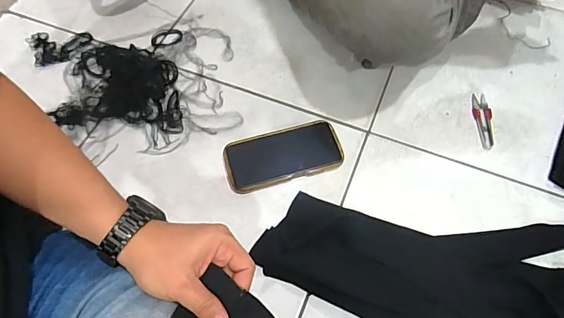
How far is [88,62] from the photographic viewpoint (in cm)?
65.2

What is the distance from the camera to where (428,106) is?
2.027ft

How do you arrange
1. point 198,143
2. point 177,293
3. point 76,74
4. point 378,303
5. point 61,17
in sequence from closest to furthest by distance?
point 177,293 → point 378,303 → point 198,143 → point 76,74 → point 61,17

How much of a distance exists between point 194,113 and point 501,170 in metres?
0.466

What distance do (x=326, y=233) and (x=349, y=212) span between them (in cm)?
4.8

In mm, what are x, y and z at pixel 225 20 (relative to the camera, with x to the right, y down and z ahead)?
(-105, -256, 715)

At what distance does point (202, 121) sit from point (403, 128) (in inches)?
12.27

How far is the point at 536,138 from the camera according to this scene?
58.9 centimetres

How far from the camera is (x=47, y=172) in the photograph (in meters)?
0.315

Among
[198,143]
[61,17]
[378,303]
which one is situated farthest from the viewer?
[61,17]

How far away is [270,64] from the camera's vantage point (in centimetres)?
65.6

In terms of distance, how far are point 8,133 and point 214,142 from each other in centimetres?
30.0

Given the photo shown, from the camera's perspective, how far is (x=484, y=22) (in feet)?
2.255

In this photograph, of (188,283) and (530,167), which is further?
(530,167)

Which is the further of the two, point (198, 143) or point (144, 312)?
point (198, 143)

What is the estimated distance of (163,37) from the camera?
0.686 meters

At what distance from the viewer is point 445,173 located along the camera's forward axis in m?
0.562

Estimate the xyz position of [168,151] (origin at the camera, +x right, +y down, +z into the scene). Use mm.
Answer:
(-171, -11, 581)

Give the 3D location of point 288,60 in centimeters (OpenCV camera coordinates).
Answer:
(1.1, -17.0, 67.1)

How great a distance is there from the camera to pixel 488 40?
26.36 inches

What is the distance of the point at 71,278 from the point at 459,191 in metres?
0.486

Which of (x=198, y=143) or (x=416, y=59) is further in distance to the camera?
(x=198, y=143)

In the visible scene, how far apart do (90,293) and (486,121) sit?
57.8cm
